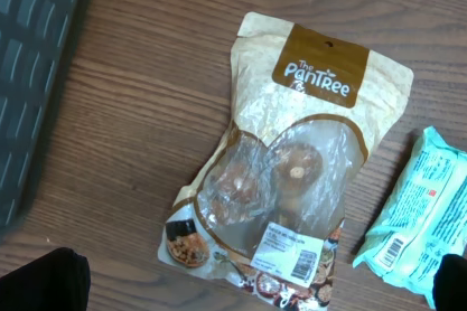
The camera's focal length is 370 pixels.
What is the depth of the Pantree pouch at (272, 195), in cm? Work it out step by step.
Actual size ≈ 21.7 cm
Opposite edges: (238, 286), (333, 39)
Apparent size = sqrt((333 - 238)^2 + (286 - 39)^2) = 265 px
Depth = focal length * actual size / apparent size = 370 * 21.7 / 265 = 30.3 cm
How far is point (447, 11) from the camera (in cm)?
31.9
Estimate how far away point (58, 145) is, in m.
0.32
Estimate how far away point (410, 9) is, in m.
0.32
